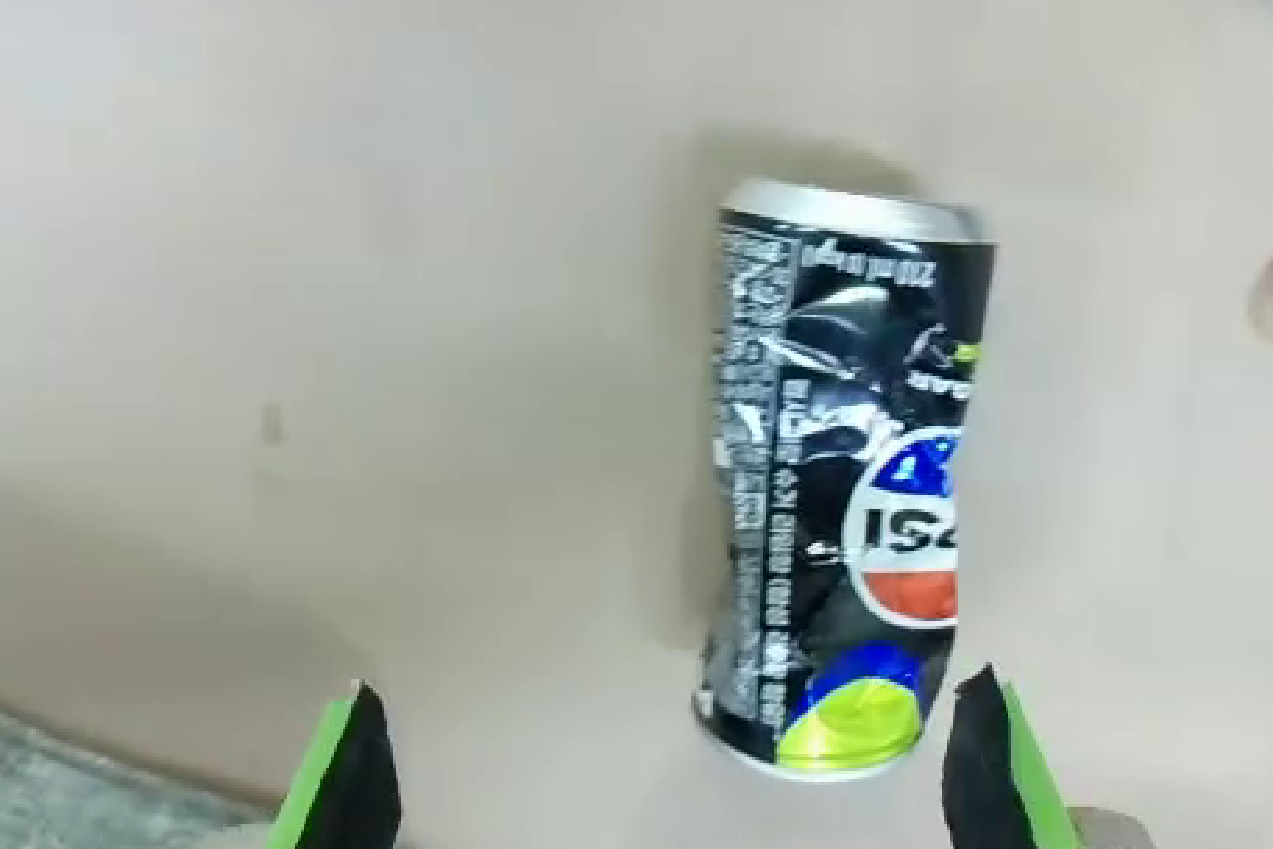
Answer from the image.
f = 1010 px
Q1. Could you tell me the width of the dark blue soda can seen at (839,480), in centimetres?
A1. Around 4 centimetres

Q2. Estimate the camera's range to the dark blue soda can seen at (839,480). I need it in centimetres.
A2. Around 17 centimetres

